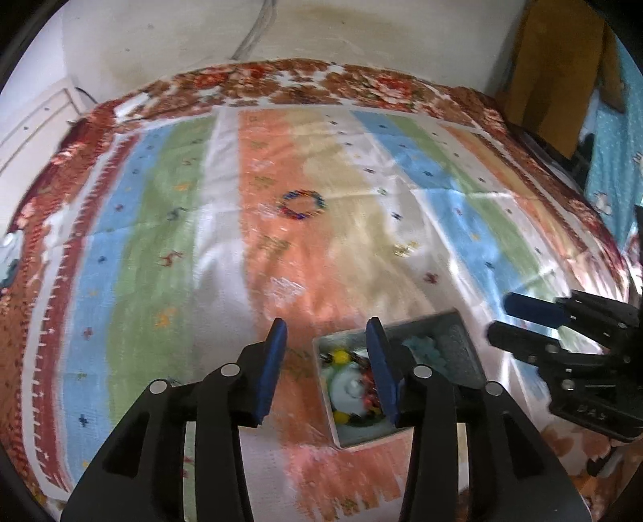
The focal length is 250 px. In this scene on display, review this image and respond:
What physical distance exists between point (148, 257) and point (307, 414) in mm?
279

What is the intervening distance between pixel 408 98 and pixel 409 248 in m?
0.78

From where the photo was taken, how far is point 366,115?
0.63 m

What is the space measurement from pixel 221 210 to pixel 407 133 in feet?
1.77

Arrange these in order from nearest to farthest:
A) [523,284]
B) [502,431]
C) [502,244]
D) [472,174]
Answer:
[502,431], [523,284], [502,244], [472,174]

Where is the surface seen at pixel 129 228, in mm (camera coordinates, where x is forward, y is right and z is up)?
(294, -308, 57)

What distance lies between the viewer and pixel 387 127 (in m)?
0.59

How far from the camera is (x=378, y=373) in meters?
0.09

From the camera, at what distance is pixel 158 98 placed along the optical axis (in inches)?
22.70

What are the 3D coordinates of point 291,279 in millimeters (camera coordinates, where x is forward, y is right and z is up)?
(287, -39, -17)

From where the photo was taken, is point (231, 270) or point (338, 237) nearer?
point (231, 270)

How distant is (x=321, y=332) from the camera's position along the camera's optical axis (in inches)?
10.01

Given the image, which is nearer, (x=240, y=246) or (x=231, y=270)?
(x=231, y=270)

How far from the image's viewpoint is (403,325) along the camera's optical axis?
0.20 metres

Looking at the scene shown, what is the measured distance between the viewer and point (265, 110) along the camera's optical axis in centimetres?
56.7

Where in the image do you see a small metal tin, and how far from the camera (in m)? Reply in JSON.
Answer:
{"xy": [458, 341], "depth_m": 0.204}

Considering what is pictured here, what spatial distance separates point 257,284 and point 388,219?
0.22 m

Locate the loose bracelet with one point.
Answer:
[302,204]

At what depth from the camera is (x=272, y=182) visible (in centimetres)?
39.1
